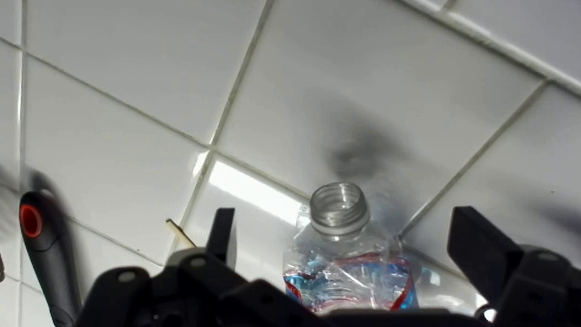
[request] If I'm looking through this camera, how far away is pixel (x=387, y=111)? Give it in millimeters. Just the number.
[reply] 177
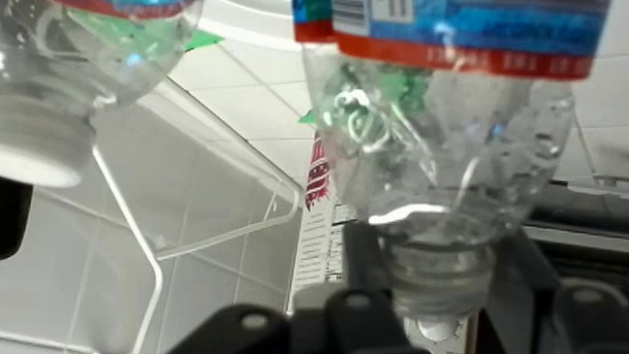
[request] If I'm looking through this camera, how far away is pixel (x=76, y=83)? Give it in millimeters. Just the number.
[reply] 159
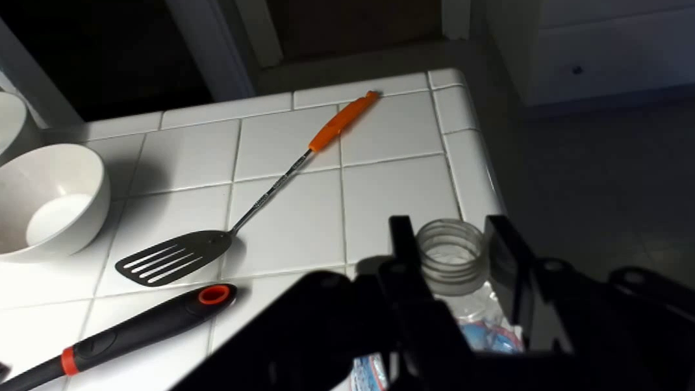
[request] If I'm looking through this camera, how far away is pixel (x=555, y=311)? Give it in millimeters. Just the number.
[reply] 101
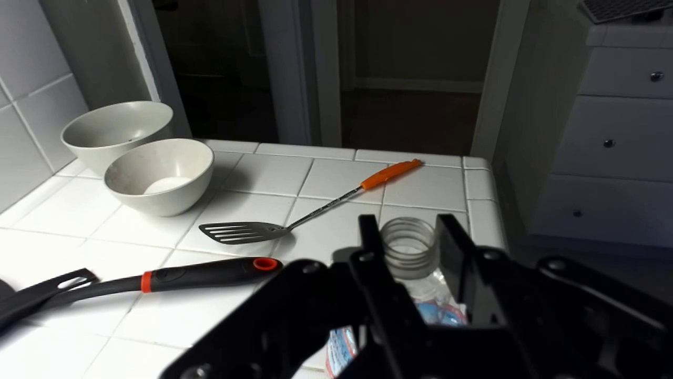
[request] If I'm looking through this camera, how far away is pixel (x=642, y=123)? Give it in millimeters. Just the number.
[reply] 1155
